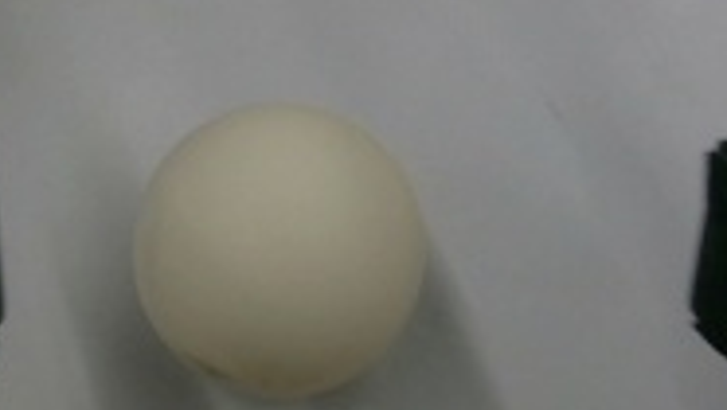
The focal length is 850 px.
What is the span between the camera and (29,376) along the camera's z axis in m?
0.126

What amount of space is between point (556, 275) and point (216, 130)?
0.209 ft

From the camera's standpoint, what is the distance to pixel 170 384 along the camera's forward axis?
12.8cm

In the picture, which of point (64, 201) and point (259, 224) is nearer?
point (259, 224)

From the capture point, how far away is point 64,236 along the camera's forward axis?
0.447 feet

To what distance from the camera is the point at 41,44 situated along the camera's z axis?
0.497ft

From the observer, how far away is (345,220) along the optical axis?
10.3 cm

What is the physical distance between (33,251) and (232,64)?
0.049 metres

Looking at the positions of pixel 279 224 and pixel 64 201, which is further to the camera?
pixel 64 201

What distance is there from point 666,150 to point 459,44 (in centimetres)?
4.1

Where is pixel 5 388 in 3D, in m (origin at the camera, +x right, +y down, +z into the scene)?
(-0.053, 0.027, 0.125)

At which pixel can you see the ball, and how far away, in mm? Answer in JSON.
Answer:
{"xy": [283, 247], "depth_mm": 101}

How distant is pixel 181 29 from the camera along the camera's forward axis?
0.156m

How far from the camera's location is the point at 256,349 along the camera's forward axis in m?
0.104

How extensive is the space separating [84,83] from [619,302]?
99mm

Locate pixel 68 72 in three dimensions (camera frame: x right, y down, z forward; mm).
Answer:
(-54, -24, 150)

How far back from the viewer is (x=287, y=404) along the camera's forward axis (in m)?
0.129
